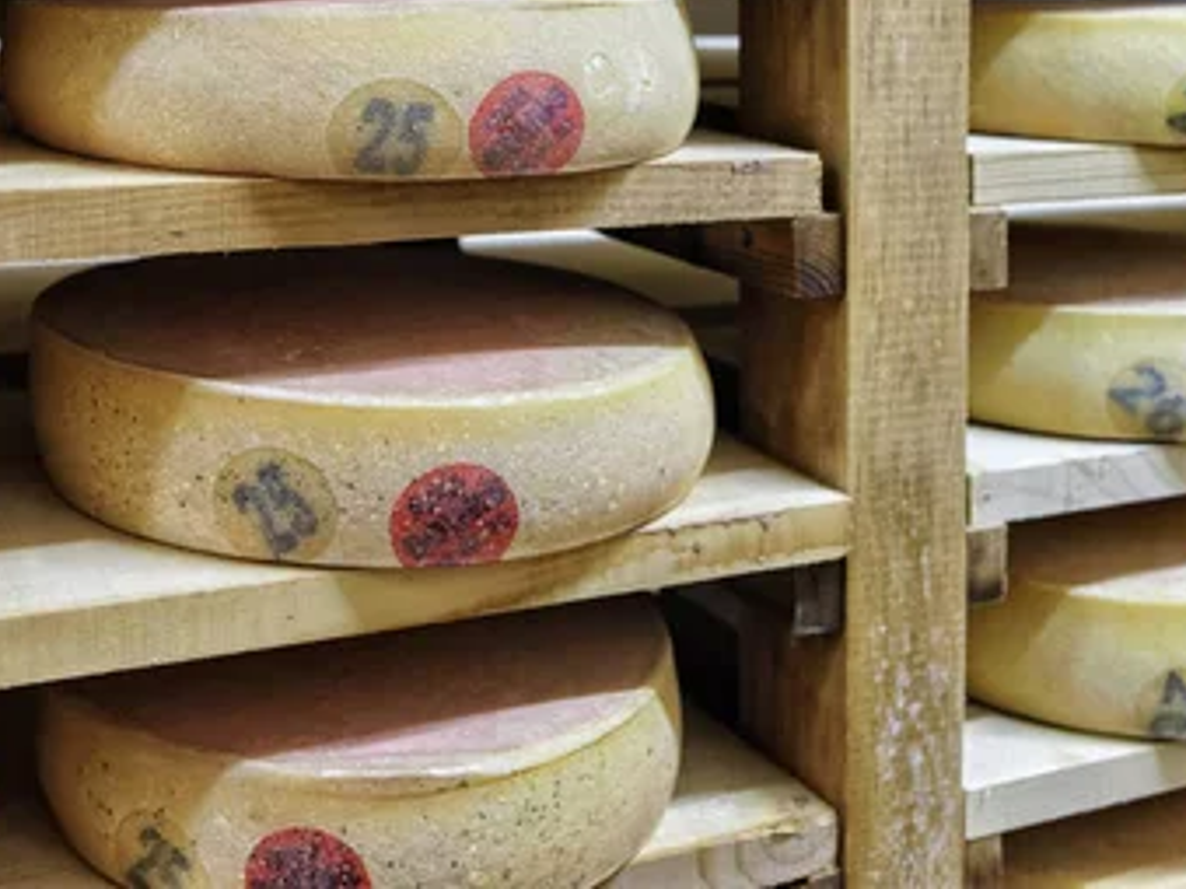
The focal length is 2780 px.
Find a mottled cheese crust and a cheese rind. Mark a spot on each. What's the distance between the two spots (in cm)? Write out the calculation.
Mottled cheese crust: at (358, 78), depth ≈ 118.6 cm
Cheese rind: at (369, 407), depth ≈ 119.1 cm
Difference in the image plane ≈ 14.1 cm
Depth difference = 119.1 - 118.6 = 0.5 cm
Straight-line distance = √(difference in the image plane² + depth difference²) = √(14.1² + 0.5²) = 14.1 cm
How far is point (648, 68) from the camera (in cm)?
124.1
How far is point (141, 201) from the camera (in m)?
1.173
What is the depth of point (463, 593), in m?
1.225
